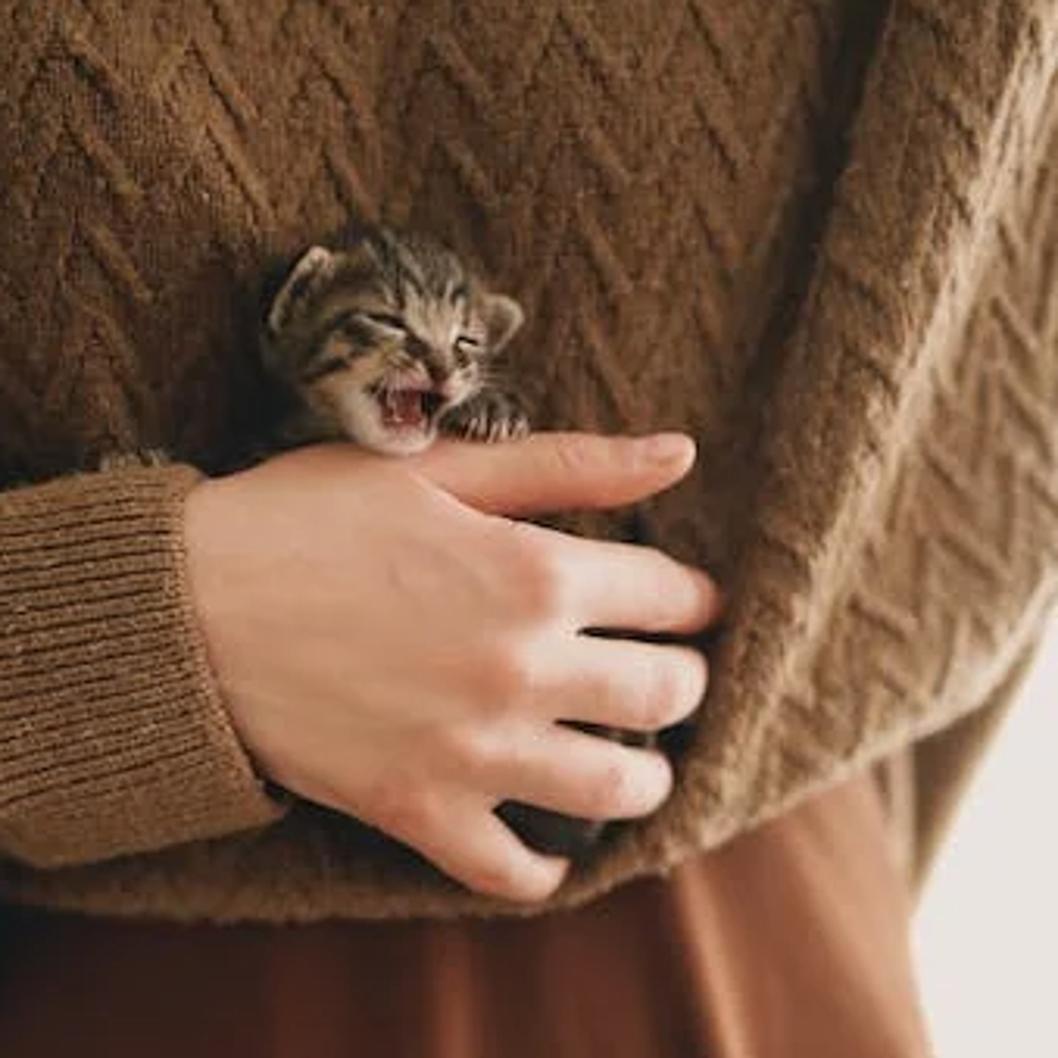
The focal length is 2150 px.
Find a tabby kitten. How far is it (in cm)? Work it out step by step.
Position in the image: (404, 385)
Edges: (347, 235), (591, 847)
Apparent size = sqrt((591 - 347)^2 + (847 - 235)^2) = 659 px
True size: about 16.5 cm
Depth = focal length * true size / apparent size = 2150 * 16.5 / 659 = 53.8 cm
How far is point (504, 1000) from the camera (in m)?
0.563
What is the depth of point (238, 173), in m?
0.525
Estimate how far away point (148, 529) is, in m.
0.509
